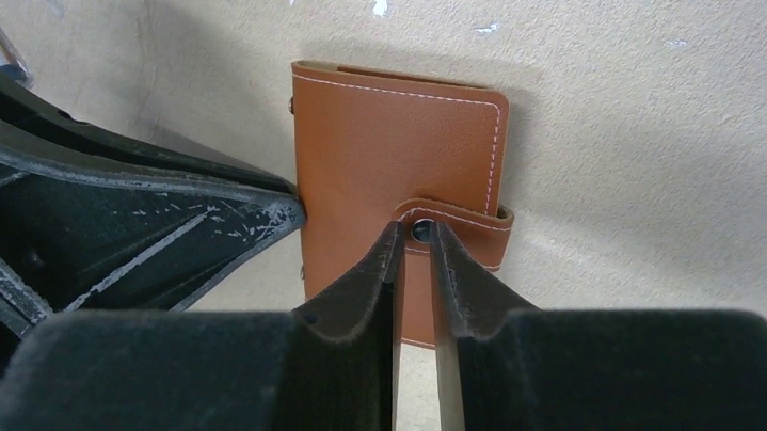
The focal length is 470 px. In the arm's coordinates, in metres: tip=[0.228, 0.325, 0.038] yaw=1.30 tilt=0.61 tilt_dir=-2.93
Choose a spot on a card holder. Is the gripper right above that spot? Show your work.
Card holder: pixel (387, 147)
Spot straight below the gripper: (427, 215)
Error right in the image ~ -0.015 m
Error up in the image ~ 0.022 m
Image right, in the arm's axes = (cos(yaw), sin(yaw)) = (cos(1.30), sin(1.30)) = (0.267, 0.964)
Image up, in the arm's axes = (-sin(yaw), cos(yaw)) = (-0.964, 0.267)
Move = error right * image right + error up * image up = -0.015 * (0.267, 0.964) + 0.022 * (-0.964, 0.267) = (-0.025, -0.009) m
Target = tip + move = (0.228, 0.325) + (-0.025, -0.009) = (0.203, 0.316) m
Length of the move = sqrt((-0.025)**2 + (-0.009)**2) = 0.027 m
Lined up (within 0.02 m)? 0.027 >= 0.02, so no
